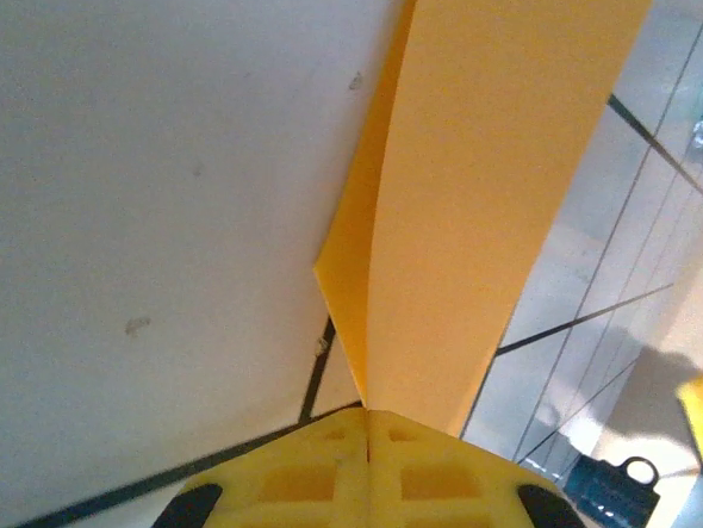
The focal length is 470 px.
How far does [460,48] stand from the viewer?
0.093 metres

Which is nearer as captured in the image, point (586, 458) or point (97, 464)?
point (97, 464)

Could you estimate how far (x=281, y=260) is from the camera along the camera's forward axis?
81mm

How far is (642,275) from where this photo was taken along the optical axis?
36.4 centimetres

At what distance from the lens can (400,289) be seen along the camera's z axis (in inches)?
4.35

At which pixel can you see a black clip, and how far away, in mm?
[614, 491], 496 mm

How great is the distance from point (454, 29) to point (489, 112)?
26mm

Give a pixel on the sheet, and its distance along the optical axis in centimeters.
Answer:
(489, 187), 12.3 centimeters

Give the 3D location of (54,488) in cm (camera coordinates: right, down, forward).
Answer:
(-4.2, 3.2, 6.6)

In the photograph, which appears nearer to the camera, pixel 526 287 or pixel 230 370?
pixel 230 370

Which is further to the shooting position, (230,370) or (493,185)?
(493,185)

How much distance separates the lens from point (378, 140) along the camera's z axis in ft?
0.281

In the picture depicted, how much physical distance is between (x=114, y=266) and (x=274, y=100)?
0.103ft

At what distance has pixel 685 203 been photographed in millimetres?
382

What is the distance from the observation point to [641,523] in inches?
18.74

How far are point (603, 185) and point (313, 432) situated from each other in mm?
175

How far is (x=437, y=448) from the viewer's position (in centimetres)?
7.4

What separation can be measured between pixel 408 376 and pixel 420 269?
35 millimetres

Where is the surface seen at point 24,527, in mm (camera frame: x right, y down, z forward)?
(-46, 37, 66)
